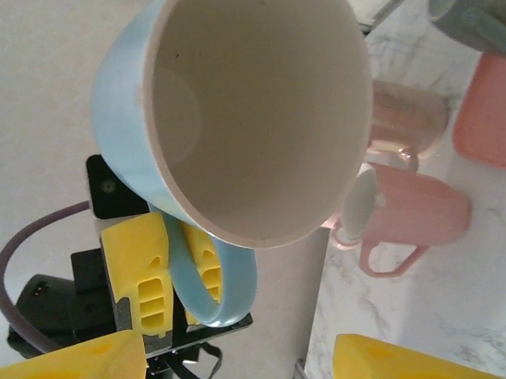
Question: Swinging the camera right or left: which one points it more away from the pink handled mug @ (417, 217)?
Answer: Left

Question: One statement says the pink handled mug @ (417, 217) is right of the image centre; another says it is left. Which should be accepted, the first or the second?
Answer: The first

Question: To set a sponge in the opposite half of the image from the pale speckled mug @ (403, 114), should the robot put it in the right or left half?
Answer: Left

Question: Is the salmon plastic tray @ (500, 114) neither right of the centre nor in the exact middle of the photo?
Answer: No

